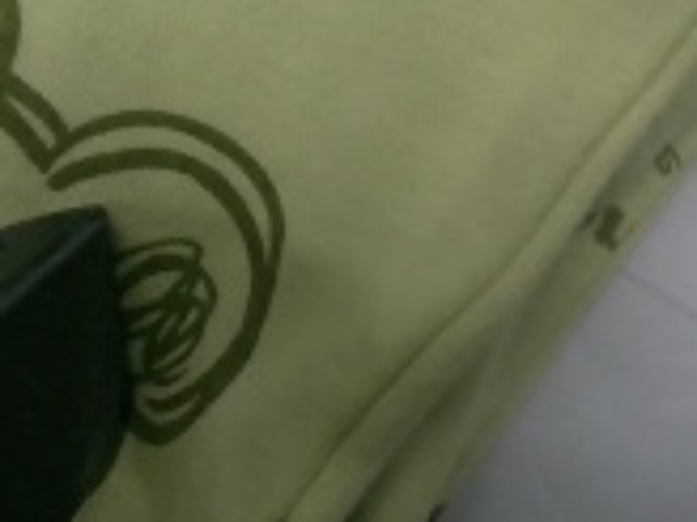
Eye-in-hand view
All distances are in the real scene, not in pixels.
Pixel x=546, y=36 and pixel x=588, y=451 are 5 centimetres apart.
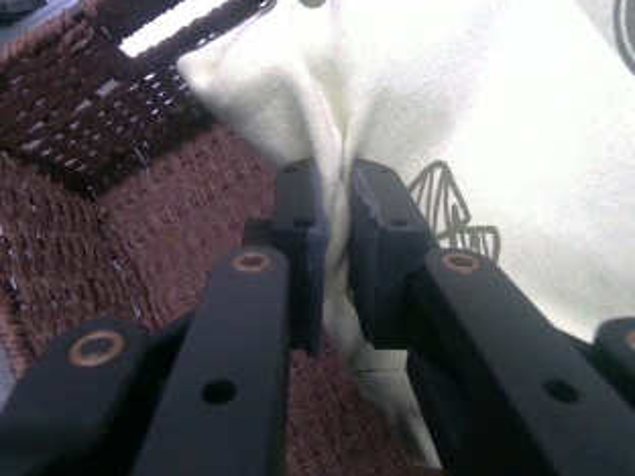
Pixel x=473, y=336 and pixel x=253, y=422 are 3 centimetres apart.
